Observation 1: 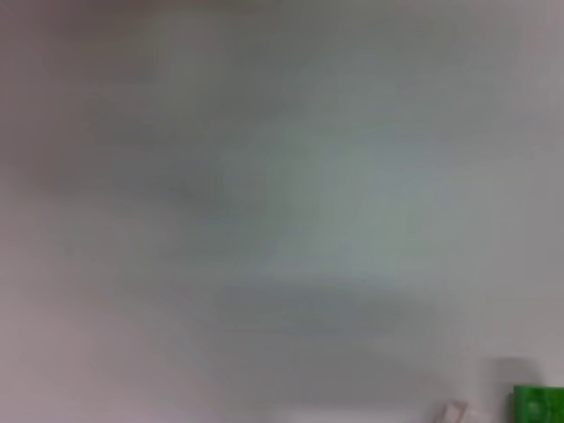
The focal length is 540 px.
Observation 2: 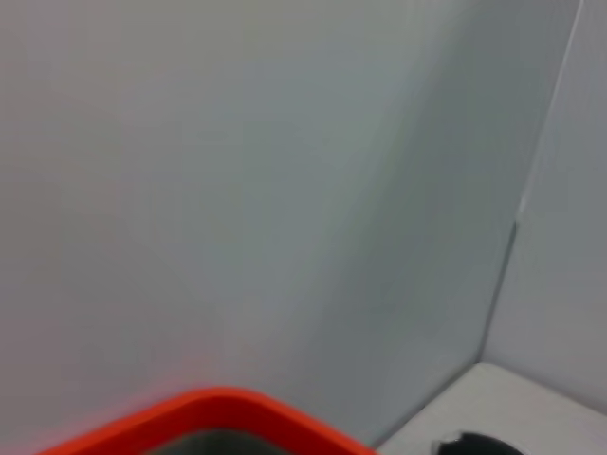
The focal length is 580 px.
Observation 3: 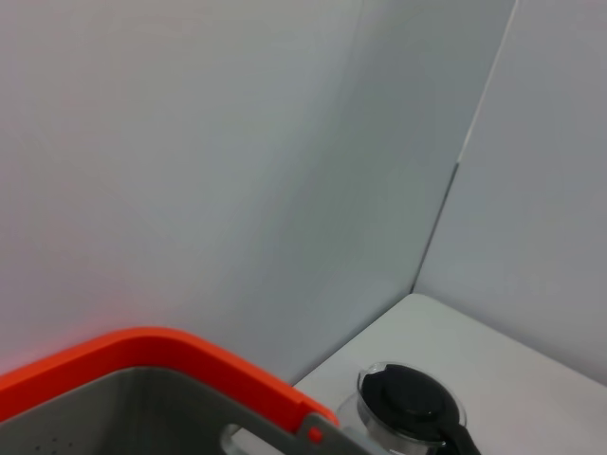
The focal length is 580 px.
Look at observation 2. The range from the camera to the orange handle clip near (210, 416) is 0.350 m.
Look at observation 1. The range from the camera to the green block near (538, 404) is 0.193 m.
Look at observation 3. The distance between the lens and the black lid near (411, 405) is 0.458 m.
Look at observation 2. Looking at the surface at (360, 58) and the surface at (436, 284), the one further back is the surface at (436, 284).
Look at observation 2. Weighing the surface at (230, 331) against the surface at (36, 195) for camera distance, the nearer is the surface at (36, 195).
